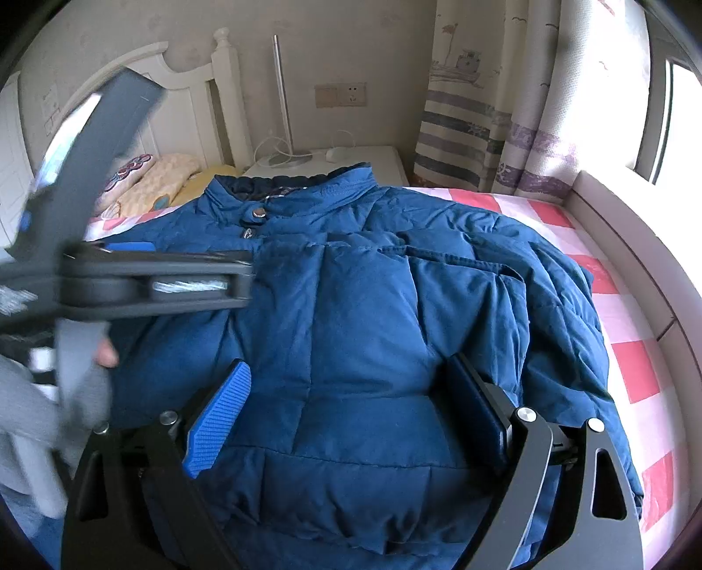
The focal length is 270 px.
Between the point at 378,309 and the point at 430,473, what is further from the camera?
the point at 378,309

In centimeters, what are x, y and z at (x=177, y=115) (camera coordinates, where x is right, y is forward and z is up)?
(-65.8, 71.4, 65.8)

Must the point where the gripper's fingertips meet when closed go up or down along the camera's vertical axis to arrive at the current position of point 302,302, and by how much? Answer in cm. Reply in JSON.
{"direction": "up", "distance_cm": 3.1}

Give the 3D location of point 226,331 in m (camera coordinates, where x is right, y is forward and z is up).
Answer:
(-0.059, 0.118, -0.020)

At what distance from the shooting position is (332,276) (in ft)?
0.41

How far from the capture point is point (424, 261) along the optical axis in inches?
5.29

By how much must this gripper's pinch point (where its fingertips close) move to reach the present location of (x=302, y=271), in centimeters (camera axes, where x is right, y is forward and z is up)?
(-2.5, 0.1, 4.5)

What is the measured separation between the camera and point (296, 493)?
69mm

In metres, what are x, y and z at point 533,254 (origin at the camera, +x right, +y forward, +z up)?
(0.122, 0.152, 0.023)

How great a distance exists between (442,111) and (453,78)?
0.10 meters

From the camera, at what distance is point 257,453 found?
3.19 inches

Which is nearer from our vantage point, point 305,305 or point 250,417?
point 250,417

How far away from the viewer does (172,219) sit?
250 millimetres

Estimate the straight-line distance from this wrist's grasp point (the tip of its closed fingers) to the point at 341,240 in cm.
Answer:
7.4

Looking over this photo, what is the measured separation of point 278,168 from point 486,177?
23.52 inches

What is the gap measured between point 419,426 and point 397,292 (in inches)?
2.28

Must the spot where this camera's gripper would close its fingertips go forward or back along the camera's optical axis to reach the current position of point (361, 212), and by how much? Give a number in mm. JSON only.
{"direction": "forward", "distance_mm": 91}

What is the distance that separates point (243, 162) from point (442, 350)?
39.66 inches

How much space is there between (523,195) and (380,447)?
1.159 feet

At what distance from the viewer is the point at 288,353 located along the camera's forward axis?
0.11 meters

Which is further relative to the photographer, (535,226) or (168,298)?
(535,226)

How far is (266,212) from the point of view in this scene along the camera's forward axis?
9.07 inches

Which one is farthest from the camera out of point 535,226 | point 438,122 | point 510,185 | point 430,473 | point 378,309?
point 438,122

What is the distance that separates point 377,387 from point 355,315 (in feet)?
0.10

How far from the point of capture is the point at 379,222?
0.685ft

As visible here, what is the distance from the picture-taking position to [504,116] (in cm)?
35.8

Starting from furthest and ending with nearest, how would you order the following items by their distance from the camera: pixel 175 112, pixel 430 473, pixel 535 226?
1. pixel 175 112
2. pixel 535 226
3. pixel 430 473
